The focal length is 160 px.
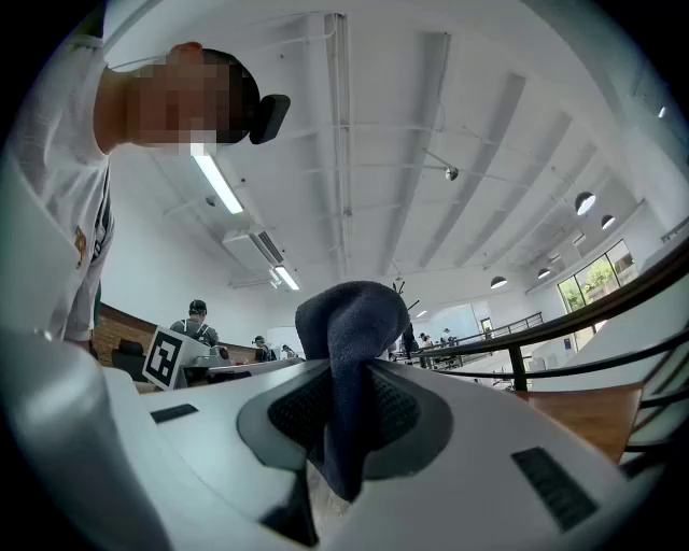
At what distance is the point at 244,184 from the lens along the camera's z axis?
8.473 ft

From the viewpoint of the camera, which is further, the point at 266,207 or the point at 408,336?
the point at 266,207

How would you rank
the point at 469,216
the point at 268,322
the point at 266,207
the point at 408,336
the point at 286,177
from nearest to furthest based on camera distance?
the point at 408,336, the point at 286,177, the point at 266,207, the point at 469,216, the point at 268,322

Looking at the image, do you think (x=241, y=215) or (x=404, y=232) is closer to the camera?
(x=241, y=215)

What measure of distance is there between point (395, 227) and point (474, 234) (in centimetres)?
270.8

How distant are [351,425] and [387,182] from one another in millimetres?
3785

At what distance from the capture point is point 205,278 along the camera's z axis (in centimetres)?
355.5

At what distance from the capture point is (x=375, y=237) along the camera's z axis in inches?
175.93

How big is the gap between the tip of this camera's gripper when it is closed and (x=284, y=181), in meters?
3.45

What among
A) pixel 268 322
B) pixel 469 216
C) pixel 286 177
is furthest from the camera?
pixel 268 322

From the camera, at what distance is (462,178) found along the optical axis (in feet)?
9.39

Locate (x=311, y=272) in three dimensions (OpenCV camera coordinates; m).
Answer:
(-1.191, -0.272, 5.511)

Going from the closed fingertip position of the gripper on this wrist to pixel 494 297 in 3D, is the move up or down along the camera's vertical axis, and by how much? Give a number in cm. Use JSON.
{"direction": "down", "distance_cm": 62.5}

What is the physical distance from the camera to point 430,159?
2533mm

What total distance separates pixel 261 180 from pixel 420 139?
306.5 centimetres

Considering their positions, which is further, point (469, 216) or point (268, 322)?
point (268, 322)

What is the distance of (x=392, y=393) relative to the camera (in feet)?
0.23

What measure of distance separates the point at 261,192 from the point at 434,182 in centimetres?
366.5

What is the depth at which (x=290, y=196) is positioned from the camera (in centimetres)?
301.5

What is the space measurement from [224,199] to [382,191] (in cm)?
305.6

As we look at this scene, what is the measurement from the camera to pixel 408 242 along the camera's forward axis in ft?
15.57

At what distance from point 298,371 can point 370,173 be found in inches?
140.35

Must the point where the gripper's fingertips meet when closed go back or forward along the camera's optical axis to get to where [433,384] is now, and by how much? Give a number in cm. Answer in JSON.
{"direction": "back", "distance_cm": 4.2}

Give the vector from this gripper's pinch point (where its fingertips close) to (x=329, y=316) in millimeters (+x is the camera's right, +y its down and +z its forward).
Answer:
(-5, -28, 6)

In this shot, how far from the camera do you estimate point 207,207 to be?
260.1 cm

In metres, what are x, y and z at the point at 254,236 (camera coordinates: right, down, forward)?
(-1.855, -0.902, 2.983)

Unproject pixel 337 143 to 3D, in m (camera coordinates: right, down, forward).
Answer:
(-0.145, -2.239, 2.196)
